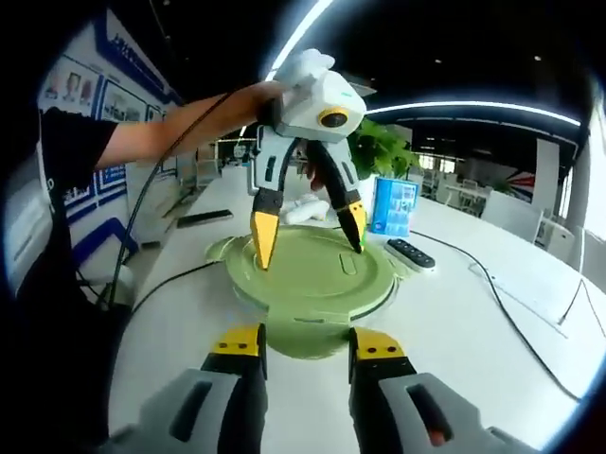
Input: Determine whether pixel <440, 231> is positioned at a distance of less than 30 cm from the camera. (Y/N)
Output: N
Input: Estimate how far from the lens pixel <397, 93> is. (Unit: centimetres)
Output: 324.1
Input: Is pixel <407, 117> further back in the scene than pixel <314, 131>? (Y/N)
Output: Y
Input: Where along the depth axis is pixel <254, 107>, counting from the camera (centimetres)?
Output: 21.3
